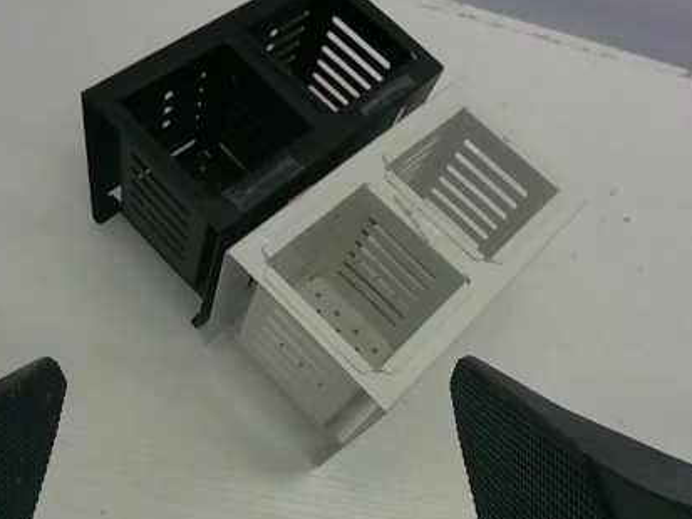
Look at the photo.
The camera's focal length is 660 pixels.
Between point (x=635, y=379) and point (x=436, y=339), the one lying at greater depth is point (x=635, y=379).
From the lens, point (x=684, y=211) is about 24 in away.
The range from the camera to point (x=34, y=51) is 19 in.
